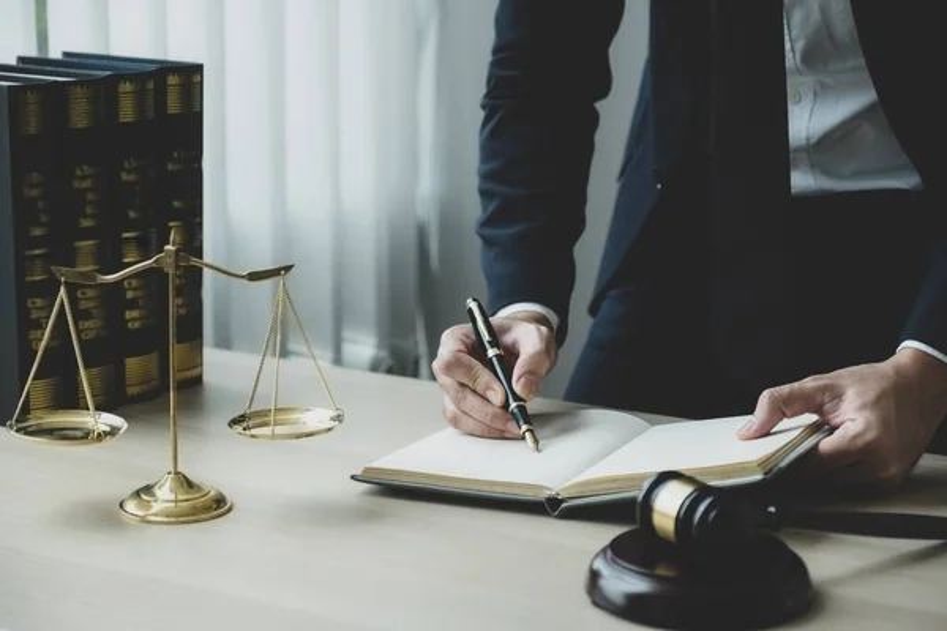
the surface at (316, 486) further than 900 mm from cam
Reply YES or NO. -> YES
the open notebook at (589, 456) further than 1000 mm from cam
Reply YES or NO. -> YES
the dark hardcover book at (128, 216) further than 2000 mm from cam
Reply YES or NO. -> NO
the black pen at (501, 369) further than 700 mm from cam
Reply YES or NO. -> YES
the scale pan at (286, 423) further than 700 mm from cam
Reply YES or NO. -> YES
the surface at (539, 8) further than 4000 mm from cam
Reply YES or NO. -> NO
